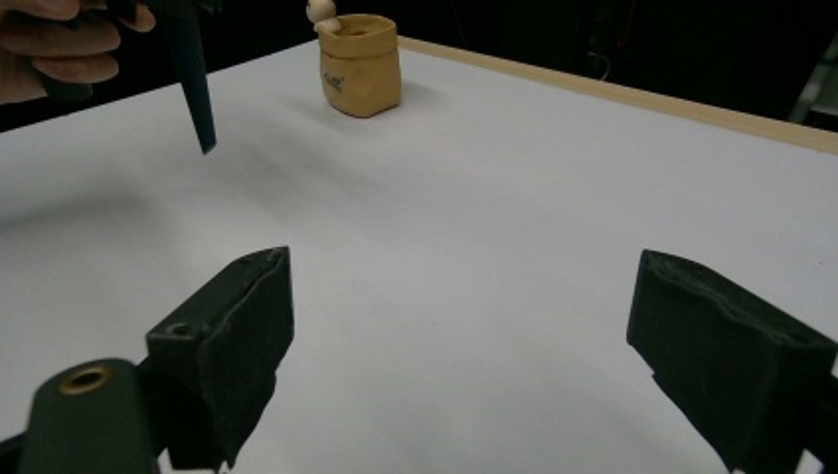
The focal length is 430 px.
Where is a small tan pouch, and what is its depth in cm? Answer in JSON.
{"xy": [358, 50], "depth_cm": 38.1}
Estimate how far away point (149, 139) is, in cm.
42.3
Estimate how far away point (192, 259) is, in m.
0.279
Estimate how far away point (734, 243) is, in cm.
25.0
